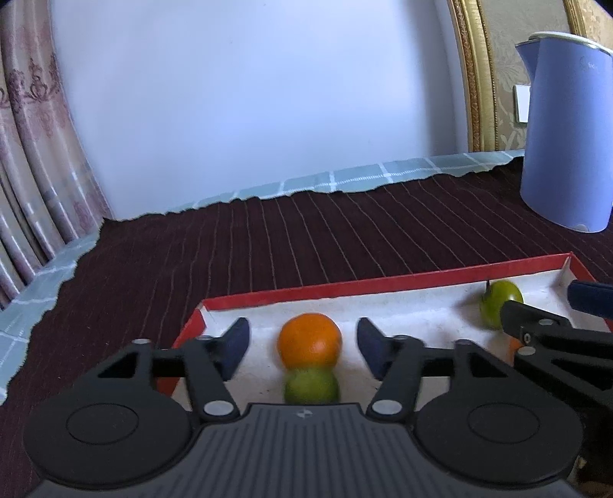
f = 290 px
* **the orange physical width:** 4 cm
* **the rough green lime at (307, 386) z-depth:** 15 cm
